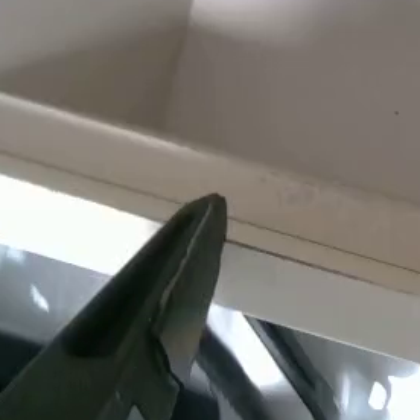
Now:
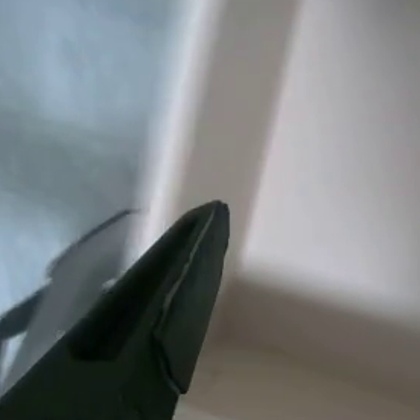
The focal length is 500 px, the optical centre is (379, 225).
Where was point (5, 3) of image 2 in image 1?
out of view
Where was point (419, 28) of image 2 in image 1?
out of view
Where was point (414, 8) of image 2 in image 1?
out of view
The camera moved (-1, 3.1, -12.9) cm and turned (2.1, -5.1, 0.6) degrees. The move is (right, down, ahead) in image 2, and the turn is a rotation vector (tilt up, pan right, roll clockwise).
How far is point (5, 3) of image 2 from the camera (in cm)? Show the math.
In image 1: out of view, so can't triangulate
Estimated depth ≈ 83.9 cm
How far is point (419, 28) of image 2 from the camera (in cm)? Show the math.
In image 1: out of view, so can't triangulate
Estimated depth ≈ 43.2 cm
